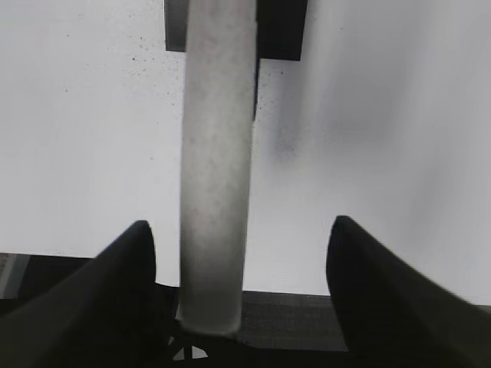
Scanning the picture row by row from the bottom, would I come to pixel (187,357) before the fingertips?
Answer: yes
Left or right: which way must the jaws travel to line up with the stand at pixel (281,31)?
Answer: right
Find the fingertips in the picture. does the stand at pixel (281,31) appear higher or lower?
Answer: higher
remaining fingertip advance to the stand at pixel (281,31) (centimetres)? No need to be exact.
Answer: 12 cm
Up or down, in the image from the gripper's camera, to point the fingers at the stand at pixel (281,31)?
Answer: up
